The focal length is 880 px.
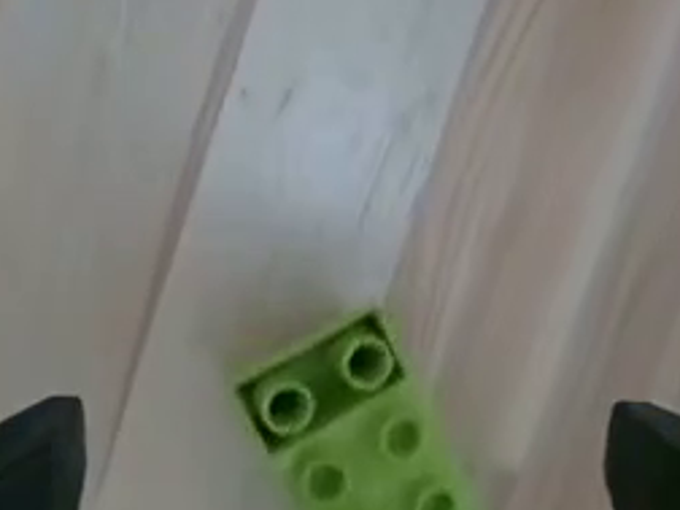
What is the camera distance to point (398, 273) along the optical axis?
0.171m

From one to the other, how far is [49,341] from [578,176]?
10.8 cm

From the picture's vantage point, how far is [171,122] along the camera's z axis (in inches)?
6.03

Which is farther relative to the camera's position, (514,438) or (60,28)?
(514,438)

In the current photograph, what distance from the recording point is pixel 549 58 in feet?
0.573

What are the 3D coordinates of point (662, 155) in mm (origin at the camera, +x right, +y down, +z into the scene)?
(65, -20, 186)

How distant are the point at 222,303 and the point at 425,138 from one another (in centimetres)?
4.9

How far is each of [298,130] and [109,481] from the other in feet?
0.242

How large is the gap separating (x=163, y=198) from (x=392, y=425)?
5.6 centimetres

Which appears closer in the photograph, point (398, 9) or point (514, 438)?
point (398, 9)

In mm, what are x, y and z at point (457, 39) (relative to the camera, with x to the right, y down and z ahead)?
(21, -40, 168)

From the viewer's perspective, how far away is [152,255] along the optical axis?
155 mm

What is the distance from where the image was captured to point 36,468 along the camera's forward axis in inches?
3.35

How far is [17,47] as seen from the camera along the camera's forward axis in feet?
0.470

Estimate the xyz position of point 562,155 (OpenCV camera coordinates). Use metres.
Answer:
(0.044, -0.020, 0.179)

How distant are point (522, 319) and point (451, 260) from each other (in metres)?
0.021

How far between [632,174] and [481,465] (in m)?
0.067

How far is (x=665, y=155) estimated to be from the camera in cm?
18.6

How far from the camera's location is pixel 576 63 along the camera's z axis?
17.7 cm

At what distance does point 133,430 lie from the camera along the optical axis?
0.522 ft
